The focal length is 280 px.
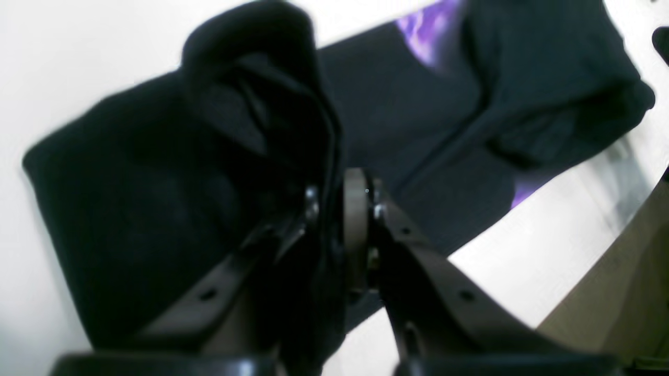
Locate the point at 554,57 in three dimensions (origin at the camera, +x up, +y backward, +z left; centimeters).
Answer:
(10.9, -22.9, -17.4)

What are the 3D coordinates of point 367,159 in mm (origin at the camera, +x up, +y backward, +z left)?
(19, -171, -16)

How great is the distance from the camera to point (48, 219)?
0.436ft

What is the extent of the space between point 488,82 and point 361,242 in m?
0.182

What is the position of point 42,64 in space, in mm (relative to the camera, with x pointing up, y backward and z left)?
(68, -149, 160)

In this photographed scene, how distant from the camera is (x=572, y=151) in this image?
0.230m

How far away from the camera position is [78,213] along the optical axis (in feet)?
0.426

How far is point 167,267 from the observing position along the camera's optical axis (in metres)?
0.136

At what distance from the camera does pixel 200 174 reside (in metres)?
0.146

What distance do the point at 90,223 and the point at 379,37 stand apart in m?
0.202

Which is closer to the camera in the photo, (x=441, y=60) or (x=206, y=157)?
(x=206, y=157)

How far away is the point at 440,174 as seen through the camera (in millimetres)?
185

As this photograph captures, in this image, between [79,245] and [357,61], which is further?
[357,61]

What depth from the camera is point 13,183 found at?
139 mm

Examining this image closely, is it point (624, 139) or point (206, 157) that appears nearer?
point (206, 157)

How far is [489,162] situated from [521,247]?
73mm

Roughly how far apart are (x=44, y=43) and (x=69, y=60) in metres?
0.017

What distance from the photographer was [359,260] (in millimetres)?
99

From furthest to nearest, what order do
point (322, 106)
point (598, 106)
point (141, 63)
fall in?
point (598, 106) → point (141, 63) → point (322, 106)

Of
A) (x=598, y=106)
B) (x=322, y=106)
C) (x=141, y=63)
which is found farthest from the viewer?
(x=598, y=106)

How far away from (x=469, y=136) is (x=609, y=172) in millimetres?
177

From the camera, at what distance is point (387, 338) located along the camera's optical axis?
0.179 metres

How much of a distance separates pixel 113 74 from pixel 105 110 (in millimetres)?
26
